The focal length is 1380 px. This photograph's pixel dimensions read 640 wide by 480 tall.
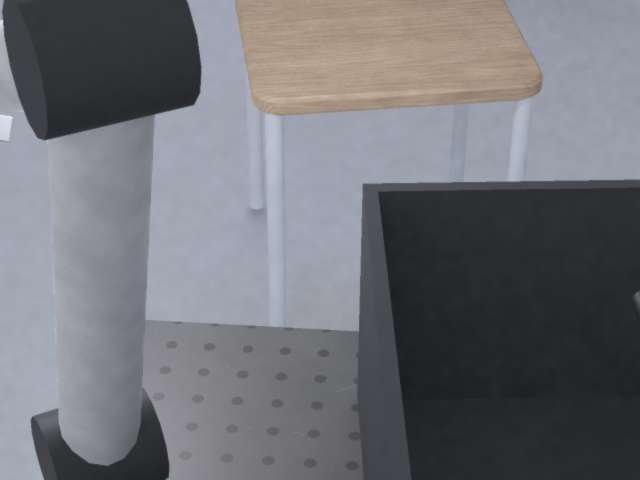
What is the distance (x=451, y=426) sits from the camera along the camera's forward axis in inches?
45.64

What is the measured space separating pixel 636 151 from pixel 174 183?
91.9 centimetres

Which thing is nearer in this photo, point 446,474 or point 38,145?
point 446,474

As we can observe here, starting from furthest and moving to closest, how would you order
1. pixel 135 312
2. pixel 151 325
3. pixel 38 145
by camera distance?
pixel 38 145
pixel 151 325
pixel 135 312

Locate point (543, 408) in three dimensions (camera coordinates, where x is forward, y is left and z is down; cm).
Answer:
(117.7, -19.1, 14.4)

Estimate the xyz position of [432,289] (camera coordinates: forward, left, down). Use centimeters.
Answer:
(111.5, -9.1, 4.0)

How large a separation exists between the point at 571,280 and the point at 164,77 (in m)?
0.531

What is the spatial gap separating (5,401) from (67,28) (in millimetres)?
1587

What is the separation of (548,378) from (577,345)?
4.2cm

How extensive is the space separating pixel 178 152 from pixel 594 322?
1.697 metres

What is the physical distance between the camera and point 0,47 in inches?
29.96

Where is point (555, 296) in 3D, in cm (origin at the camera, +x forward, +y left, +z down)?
(112.3, -19.2, 4.6)

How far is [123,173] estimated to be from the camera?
73.0cm

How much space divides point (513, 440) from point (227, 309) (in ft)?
4.064

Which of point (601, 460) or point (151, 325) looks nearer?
point (601, 460)

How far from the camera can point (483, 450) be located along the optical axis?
1137 millimetres

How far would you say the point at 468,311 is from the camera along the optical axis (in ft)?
3.706

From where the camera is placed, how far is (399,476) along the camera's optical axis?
2.672 feet

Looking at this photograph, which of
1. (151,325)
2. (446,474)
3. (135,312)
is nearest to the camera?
(135,312)

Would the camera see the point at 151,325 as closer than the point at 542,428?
No

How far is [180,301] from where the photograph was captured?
7.741 ft

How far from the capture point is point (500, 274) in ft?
3.635

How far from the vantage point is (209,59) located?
3050mm
